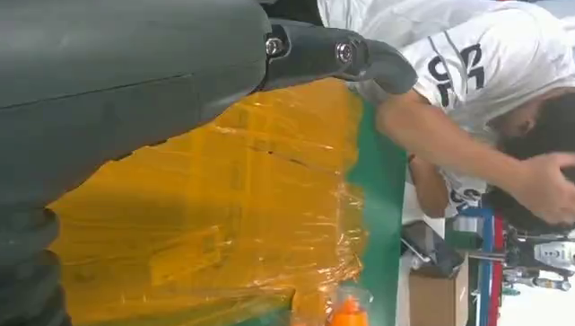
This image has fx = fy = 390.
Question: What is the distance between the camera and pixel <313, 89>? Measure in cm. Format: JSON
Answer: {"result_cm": 53.6}

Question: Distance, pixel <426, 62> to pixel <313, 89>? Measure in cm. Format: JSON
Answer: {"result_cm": 22.2}

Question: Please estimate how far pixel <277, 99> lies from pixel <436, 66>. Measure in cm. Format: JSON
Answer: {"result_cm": 31.6}

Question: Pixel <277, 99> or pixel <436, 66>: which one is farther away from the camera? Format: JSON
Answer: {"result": "pixel <436, 66>"}

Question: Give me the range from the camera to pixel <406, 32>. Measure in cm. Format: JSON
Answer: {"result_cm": 77.3}

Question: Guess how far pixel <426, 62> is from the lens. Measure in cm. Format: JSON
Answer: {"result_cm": 62.2}

